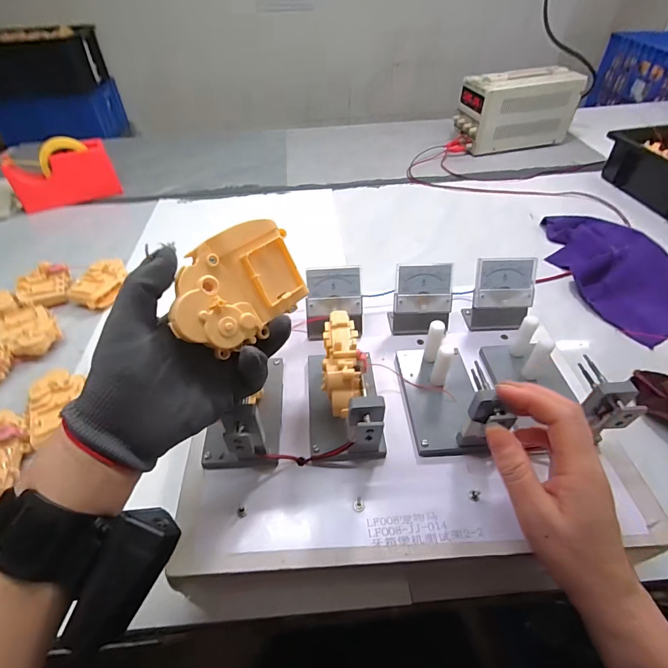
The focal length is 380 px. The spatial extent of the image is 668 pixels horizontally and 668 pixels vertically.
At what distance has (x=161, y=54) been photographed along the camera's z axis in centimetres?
204.3

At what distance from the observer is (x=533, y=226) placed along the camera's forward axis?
75.1 cm

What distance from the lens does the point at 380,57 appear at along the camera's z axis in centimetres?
204.8

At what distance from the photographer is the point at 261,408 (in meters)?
0.369

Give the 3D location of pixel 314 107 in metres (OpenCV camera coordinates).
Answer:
(-0.120, -1.330, 2.224)

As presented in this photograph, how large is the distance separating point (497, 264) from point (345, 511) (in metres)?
0.311

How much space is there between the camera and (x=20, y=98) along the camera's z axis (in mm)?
1623

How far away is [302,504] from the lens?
1.031 feet

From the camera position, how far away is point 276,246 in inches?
10.42

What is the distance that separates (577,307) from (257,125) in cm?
229.4

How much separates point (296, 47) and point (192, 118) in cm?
72.3

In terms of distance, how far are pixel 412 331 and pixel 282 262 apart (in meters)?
0.228

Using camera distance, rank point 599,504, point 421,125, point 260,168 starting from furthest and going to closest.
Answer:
point 421,125
point 260,168
point 599,504

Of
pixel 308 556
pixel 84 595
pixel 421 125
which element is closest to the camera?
pixel 84 595

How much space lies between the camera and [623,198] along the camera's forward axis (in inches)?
32.62

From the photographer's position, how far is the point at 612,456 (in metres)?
0.343

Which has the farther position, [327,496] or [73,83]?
[73,83]

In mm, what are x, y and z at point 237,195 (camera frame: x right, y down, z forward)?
(-221, -314, 853)

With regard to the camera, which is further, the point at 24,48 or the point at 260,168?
the point at 24,48

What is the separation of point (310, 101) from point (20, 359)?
2.229 meters

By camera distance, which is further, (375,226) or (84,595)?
(375,226)

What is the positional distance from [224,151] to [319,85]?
56.95 inches

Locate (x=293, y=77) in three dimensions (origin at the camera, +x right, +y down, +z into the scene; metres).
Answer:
(-0.233, -1.461, 2.150)
